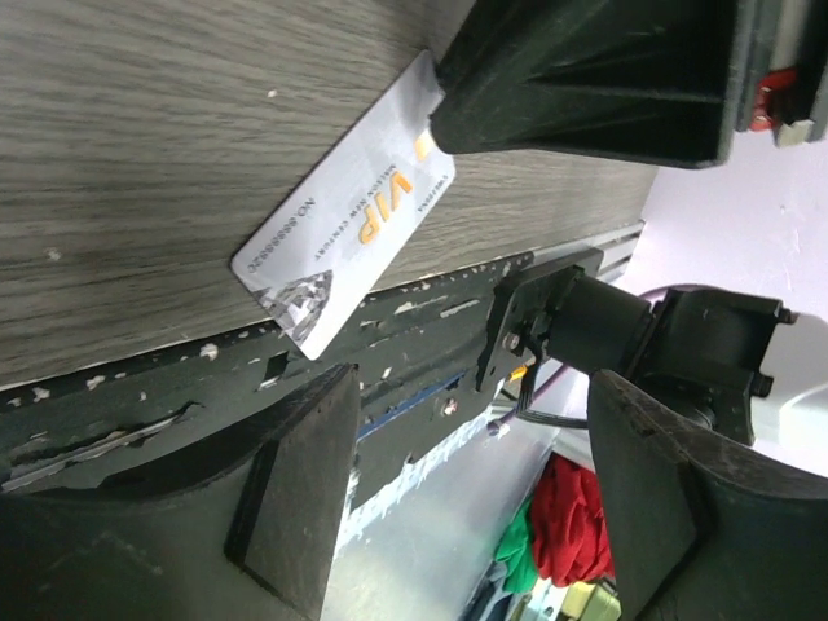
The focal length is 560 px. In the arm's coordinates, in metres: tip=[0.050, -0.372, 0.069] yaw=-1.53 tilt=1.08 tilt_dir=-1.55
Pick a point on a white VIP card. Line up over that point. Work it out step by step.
White VIP card: pixel (309, 264)
Where the gripper would land: (315, 308)
Gap right in the image: about 0.004 m
Gap up in the image: about 0.016 m
Image right, in the arm's axes = (cos(yaw), sin(yaw)) = (cos(-1.53), sin(-1.53)) = (0.041, -0.999)
Image up, in the arm's axes = (-sin(yaw), cos(yaw)) = (0.999, 0.041)
Move = gap right * image right + gap up * image up = 0.004 * (0.041, -0.999) + 0.016 * (0.999, 0.041) = (0.016, -0.003) m
Goal = tip + move = (0.050, -0.372) + (0.016, -0.003) = (0.066, -0.375) m
Distance to move = sqrt(0.016^2 + (-0.003)^2) = 0.016 m
Already lined up (within 0.02 m)? 0.016 < 0.02, so yes
